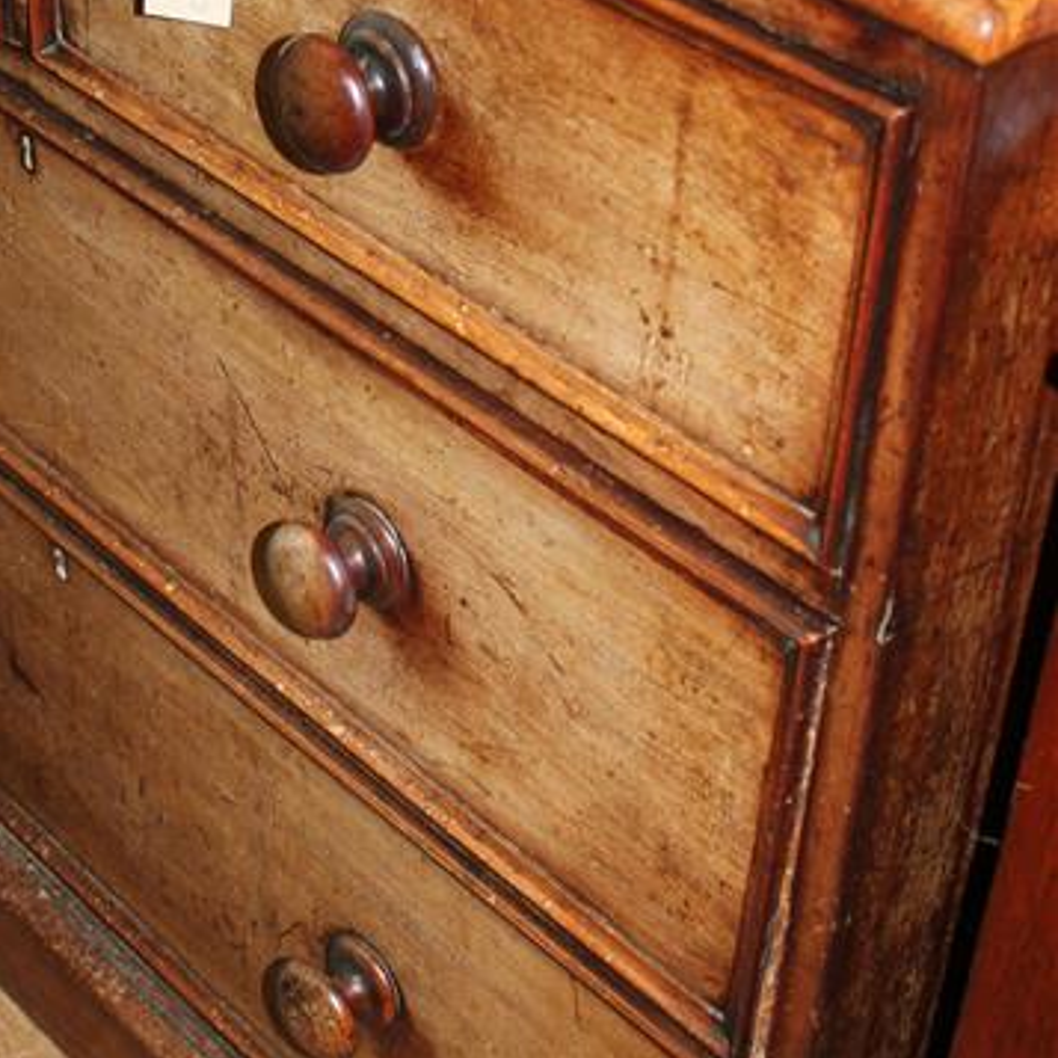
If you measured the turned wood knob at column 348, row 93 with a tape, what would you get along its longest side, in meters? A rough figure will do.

0.07 m.

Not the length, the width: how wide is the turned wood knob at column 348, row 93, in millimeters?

49 mm.

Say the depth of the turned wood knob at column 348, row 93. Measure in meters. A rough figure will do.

1.59 m.

